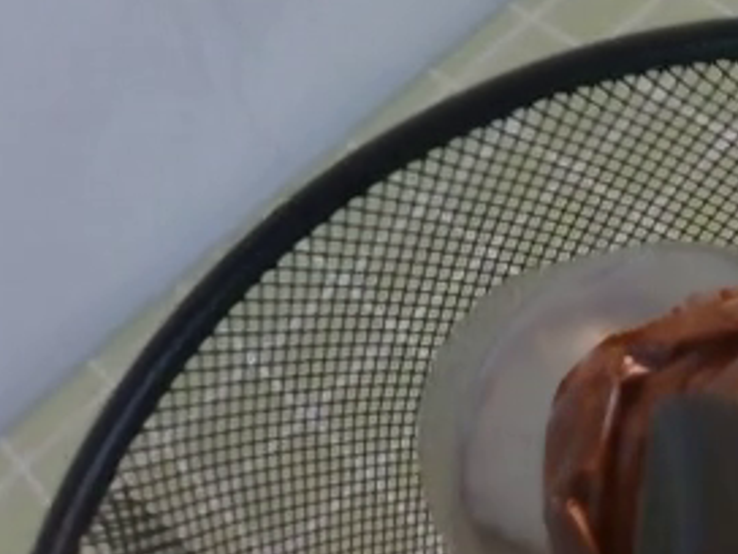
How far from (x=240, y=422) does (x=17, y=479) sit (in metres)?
0.381

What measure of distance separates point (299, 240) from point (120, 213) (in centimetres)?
34.1

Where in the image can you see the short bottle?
(723,373)

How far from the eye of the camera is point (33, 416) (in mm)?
708

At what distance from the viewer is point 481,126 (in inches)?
13.46

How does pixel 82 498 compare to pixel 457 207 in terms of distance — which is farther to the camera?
pixel 457 207

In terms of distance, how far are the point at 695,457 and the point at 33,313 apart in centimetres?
58.7

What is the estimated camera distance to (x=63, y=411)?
702mm

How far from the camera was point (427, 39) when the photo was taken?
0.713m

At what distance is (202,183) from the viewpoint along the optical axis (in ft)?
2.233

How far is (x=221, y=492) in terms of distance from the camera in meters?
0.334

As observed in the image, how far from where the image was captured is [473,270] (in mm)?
357

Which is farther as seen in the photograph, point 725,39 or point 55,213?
point 55,213

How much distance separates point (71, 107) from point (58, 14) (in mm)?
41

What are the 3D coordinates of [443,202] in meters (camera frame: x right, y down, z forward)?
(0.016, -0.016, 0.348)

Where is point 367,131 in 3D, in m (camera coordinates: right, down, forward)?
(-0.001, -0.064, 0.716)

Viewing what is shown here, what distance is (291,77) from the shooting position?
0.678 metres

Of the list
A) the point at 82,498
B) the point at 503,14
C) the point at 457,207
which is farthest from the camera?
the point at 503,14
